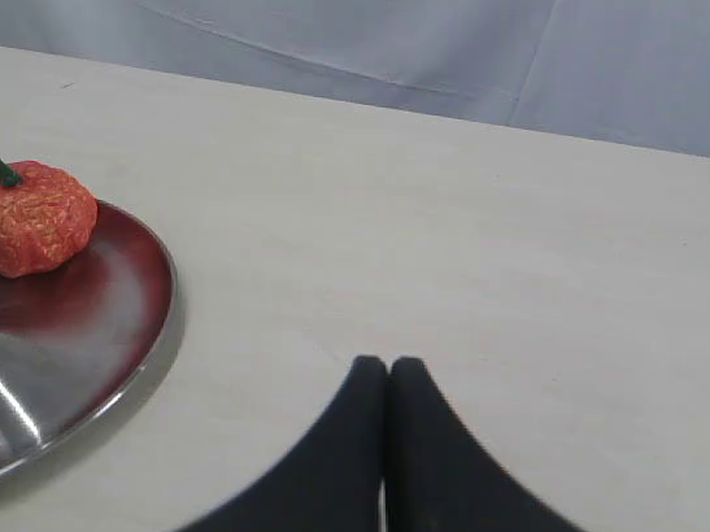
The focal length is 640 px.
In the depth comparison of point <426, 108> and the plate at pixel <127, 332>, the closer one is the plate at pixel <127, 332>.
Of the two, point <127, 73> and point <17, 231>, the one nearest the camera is point <17, 231>.
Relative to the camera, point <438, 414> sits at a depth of 3.7 inches.
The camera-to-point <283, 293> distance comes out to 16.4 inches.
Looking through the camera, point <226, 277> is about 16.7 inches away.
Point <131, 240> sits 16.5 inches from the camera.
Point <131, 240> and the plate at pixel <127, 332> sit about 3.0 inches from each other.
